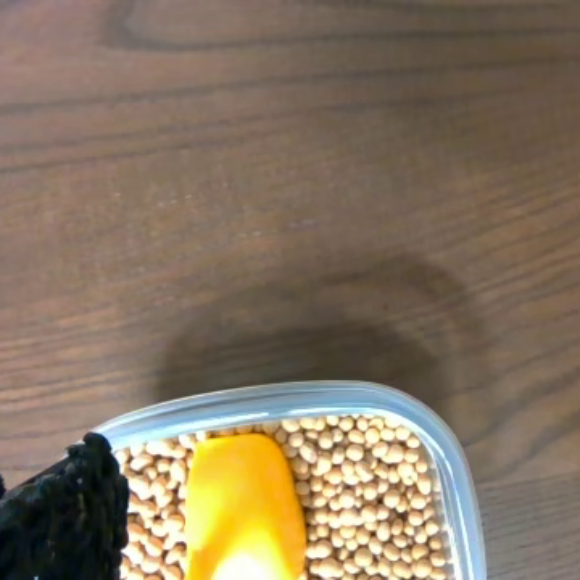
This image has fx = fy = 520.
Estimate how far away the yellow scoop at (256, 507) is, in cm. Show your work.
Real span: about 4.2 cm
Edge pixels: (186, 507), (300, 507)
Apparent span = 300 - 186 = 114 px
Distance from the camera = focal length * real span / apparent span = 520 * 4.2 / 114 = 19.2 cm
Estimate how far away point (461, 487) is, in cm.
18.5
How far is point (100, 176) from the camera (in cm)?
26.0
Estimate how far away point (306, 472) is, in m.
0.21
